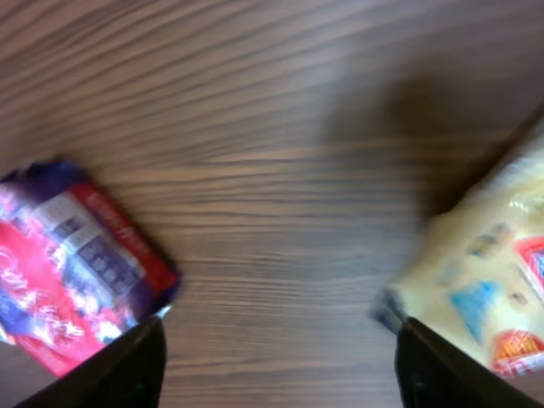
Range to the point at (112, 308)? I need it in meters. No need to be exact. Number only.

0.23

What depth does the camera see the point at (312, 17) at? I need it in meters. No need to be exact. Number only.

0.18

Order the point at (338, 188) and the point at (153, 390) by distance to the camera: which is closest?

point at (153, 390)

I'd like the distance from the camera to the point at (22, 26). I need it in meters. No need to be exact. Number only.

0.23

